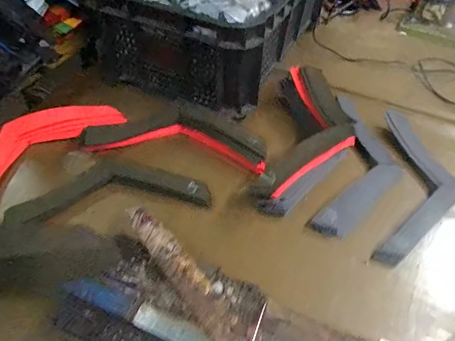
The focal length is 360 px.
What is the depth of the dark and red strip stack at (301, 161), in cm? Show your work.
Edge pixels: (319, 69), (276, 216)
Actual size ≈ 28.2 cm
Size in pixels = √((319 - 276)² + (216 - 69)²) = 153 px
Depth = focal length × actual size / size in pixels = 360 × 28.2 / 153 = 66.4 cm
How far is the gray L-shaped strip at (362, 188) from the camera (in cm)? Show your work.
Edge pixels: (351, 101), (319, 233)
Actual size ≈ 25.0 cm
Size in pixels = √((351 - 319)² + (233 - 101)²) = 136 px
Depth = focal length × actual size / size in pixels = 360 × 25.0 / 136 = 66.2 cm
